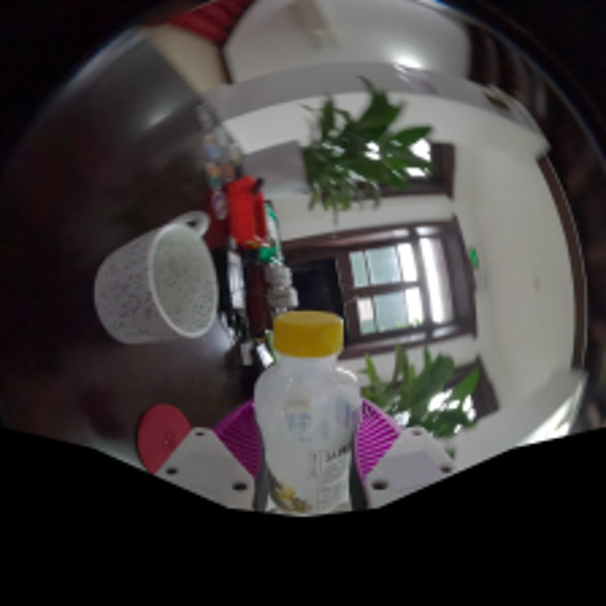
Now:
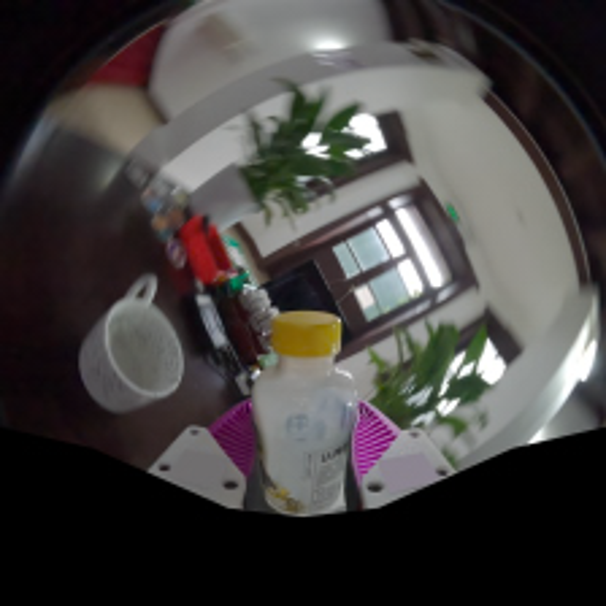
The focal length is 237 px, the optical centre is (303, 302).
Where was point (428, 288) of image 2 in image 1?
[429, 321]
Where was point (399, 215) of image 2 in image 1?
[422, 243]
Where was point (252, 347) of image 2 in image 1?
[264, 321]
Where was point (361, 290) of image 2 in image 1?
[363, 303]
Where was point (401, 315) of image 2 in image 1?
[395, 338]
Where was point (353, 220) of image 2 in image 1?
[378, 233]
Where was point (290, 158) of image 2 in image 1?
[352, 154]
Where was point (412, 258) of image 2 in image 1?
[421, 288]
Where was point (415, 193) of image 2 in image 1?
[444, 227]
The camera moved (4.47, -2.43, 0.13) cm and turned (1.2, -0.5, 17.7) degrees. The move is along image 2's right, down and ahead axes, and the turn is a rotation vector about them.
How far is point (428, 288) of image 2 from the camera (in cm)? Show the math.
In image 1: (429, 321)
Lens distortion: too large to triangulate
Estimated depth ≈ 321.2 cm
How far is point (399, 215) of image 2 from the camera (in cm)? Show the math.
In image 1: (422, 243)
Lens distortion: too large to triangulate
Estimated depth ≈ 326.2 cm
